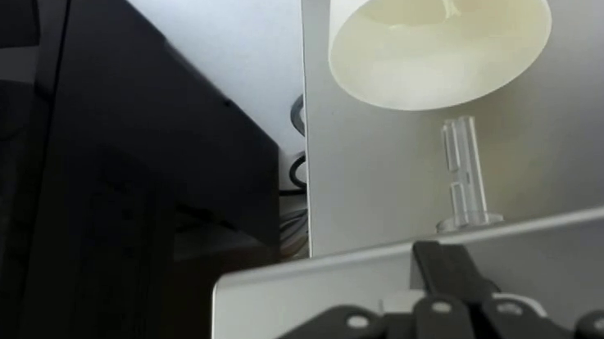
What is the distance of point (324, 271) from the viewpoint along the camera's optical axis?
201mm

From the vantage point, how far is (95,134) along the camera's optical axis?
383mm

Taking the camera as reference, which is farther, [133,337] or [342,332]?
[133,337]

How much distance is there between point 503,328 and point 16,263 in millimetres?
266

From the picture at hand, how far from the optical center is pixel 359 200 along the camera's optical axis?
1.006 ft

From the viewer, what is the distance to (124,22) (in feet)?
1.438

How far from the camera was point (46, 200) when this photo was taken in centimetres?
33.3

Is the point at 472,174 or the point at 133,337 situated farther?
the point at 133,337

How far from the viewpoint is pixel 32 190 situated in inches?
13.00

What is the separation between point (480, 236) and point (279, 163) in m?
0.457

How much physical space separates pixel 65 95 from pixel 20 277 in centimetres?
11.5

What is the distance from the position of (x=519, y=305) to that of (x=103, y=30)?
36.0 cm

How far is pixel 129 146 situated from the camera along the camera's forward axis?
41.1 cm

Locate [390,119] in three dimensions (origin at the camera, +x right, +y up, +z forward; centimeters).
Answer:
(4.7, 2.6, 31.7)

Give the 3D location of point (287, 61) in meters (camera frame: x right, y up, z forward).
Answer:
(-0.012, 0.090, 0.514)

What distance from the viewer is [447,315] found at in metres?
0.121

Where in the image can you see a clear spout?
(469, 174)

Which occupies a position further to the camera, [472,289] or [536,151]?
[536,151]
